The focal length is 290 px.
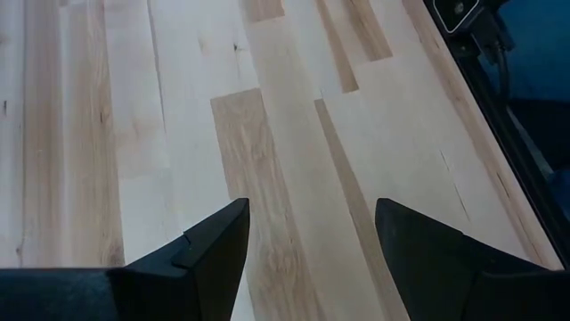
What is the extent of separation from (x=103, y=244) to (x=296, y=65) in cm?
22.2

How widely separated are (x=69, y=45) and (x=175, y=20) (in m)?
0.105

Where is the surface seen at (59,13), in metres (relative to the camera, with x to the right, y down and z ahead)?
(-0.232, -0.152, 0.290)

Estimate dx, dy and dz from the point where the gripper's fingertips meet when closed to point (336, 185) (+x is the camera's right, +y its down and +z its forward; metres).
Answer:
(0.029, -0.001, 0.126)

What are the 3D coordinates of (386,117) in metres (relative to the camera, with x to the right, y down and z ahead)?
(0.087, -0.041, 0.253)

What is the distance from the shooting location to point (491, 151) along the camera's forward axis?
24.3cm

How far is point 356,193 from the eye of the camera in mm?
233

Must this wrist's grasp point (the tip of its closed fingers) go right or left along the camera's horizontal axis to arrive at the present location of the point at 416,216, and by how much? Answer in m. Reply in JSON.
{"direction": "right", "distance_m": 0.030}

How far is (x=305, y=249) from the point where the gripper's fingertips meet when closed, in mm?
120

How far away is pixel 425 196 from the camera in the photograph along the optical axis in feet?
0.760

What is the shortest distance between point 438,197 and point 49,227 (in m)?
0.312

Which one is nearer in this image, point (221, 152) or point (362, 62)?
point (221, 152)

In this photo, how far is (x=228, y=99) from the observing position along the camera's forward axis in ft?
0.853

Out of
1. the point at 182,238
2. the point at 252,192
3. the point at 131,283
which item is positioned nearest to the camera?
the point at 131,283

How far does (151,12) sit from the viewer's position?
29.1cm

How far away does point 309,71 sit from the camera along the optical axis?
26.8 cm

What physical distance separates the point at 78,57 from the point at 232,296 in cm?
30.0

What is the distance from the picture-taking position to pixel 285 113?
0.255 m

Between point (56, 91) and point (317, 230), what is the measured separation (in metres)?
0.268

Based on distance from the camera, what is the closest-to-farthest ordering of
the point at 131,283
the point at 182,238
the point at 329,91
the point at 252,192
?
the point at 131,283, the point at 182,238, the point at 252,192, the point at 329,91

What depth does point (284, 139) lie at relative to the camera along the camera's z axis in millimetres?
248

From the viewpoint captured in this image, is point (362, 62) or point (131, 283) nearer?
point (131, 283)

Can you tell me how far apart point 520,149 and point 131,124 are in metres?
0.336

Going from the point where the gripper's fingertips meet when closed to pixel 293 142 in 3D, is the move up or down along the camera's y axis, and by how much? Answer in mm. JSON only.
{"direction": "up", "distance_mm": 37}

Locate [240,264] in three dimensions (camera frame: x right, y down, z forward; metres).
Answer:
(-0.015, 0.033, 0.093)

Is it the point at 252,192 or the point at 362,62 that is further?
the point at 362,62

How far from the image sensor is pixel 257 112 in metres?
0.256
